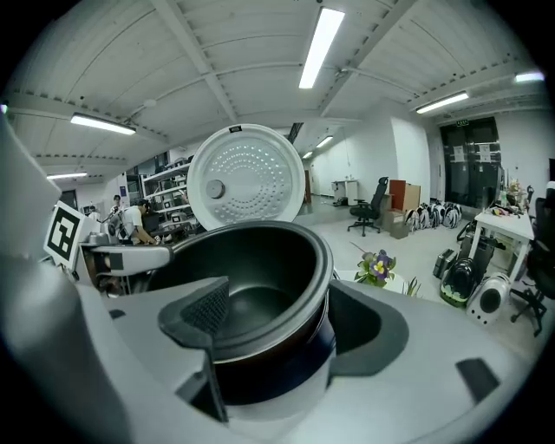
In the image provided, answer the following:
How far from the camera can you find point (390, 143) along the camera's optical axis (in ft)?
6.62

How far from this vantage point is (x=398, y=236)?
182.0cm

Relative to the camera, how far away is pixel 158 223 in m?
2.40

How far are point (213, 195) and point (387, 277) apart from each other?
43.6 centimetres

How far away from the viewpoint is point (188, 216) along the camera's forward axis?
3.08 meters

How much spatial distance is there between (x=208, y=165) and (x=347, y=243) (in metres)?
2.35

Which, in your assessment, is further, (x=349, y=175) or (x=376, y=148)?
(x=349, y=175)

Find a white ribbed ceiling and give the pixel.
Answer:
[217,62]

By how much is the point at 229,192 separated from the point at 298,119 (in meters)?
3.22

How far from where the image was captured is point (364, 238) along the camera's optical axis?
2.10 meters

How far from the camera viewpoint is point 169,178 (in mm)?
2773

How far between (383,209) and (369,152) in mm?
1558

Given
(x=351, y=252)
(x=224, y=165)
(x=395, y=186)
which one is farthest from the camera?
(x=395, y=186)

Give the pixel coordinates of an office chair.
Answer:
(370,206)

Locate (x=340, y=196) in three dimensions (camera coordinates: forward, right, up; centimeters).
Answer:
(387.6, 198.6, 62.9)

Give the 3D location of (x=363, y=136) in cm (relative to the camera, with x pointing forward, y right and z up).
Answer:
(274.2, 226.0, 209.3)

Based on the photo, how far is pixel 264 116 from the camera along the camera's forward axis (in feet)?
8.36

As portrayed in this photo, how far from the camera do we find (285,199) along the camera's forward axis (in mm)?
283

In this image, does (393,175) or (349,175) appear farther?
(349,175)
